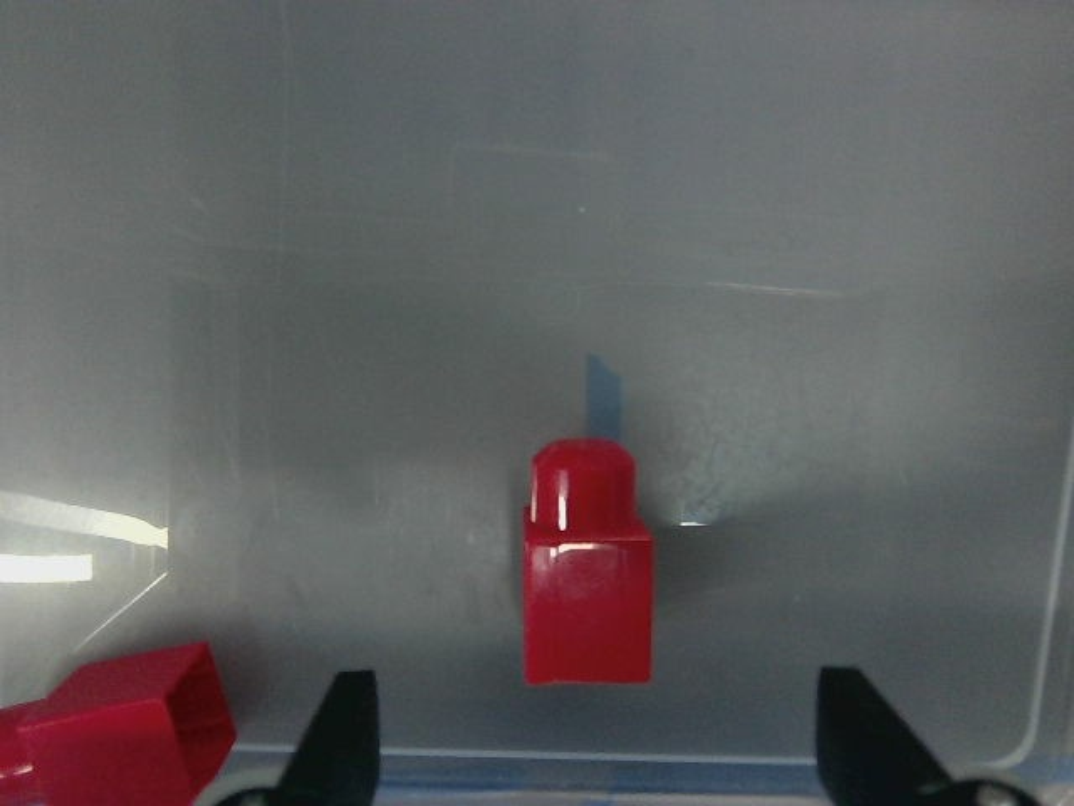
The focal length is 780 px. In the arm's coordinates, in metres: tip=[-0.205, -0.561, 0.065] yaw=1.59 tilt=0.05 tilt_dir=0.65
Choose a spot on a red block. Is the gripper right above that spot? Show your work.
Red block: at (589, 580)
Spot straight below the gripper: (589, 628)
Offset right in the image ≈ 0.000 m
Offset up in the image ≈ 0.012 m
Image right, in the arm's axes = (cos(yaw), sin(yaw)) = (cos(1.59), sin(1.59)) = (-0.019, 1.000)
Image up, in the arm's axes = (-sin(yaw), cos(yaw)) = (-1.000, -0.019)
Move = offset right × image right + offset up × image up = 0.000 × (-0.019, 1.000) + 0.012 × (-1.000, -0.019) = (-0.012, 0.000) m
New position = tip + move = (-0.205, -0.561) + (-0.012, 0.000) = (-0.217, -0.561) m
Length of the move = √((-0.012)² + 0.000²) = 0.012 m
Lined up (within 0.02 m)? 0.012 < 0.02, so yes
